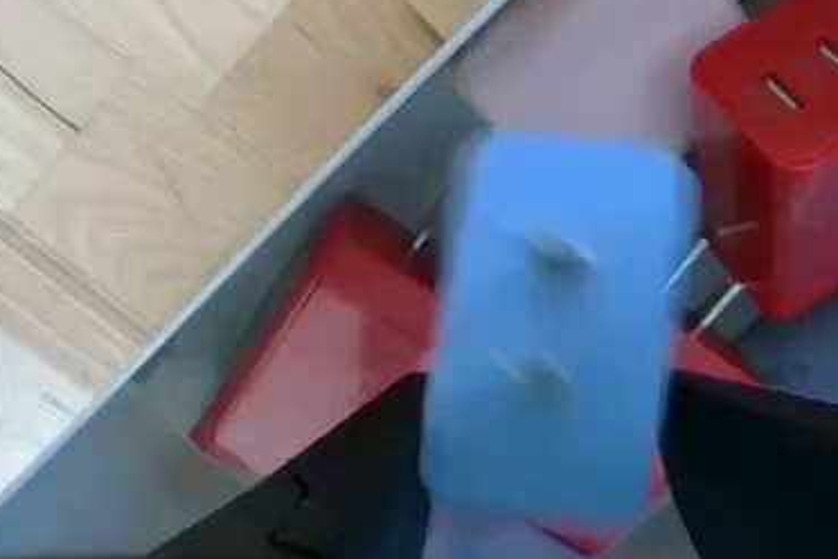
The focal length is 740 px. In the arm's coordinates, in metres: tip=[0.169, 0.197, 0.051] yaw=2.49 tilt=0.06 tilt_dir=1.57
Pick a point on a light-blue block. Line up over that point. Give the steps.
Light-blue block: at (575, 206)
Where the gripper would land: (556, 405)
Error right in the image ≈ -0.001 m
Error up in the image ≈ 0.034 m
Image right, in the arm's axes = (cos(yaw), sin(yaw)) = (cos(2.49), sin(2.49)) = (-0.795, 0.606)
Image up, in the arm's axes = (-sin(yaw), cos(yaw)) = (-0.606, -0.795)
Move = error right × image right + error up × image up = -0.001 × (-0.795, 0.606) + 0.034 × (-0.606, -0.795) = (-0.020, -0.028) m
New position = tip + move = (0.169, 0.197) + (-0.020, -0.028) = (0.149, 0.169) m
Distance to move = √((-0.020)² + (-0.028)²) = 0.034 m
Lined up already (within 0.02 m)? 0.034 ≥ 0.02, so no
